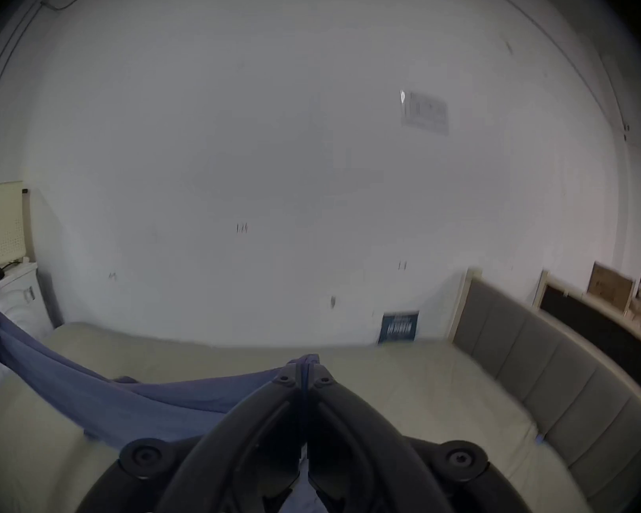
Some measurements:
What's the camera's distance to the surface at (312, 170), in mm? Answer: The distance between the lens and the surface at (312, 170) is 729 millimeters.
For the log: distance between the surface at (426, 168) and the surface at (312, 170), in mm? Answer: distance from the surface at (426, 168) to the surface at (312, 170) is roughly 441 millimeters
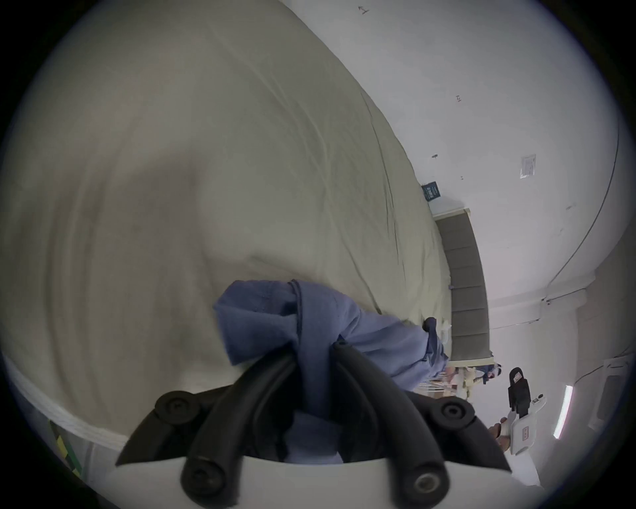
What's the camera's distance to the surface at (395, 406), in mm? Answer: The distance between the lens and the surface at (395, 406) is 45 millimeters.
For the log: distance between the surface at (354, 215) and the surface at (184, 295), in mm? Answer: distance from the surface at (354, 215) to the surface at (184, 295) is roughly 215 millimeters
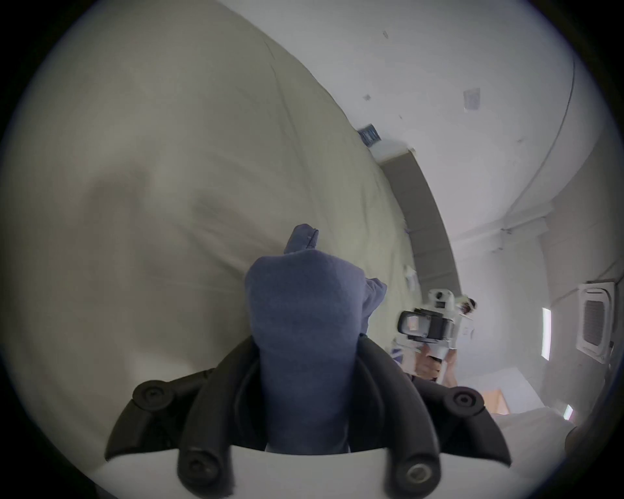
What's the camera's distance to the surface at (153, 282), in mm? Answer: The distance between the lens and the surface at (153, 282) is 80 millimeters.
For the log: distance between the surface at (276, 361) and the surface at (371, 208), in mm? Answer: distance from the surface at (276, 361) to the surface at (371, 208) is roughly 558 millimeters
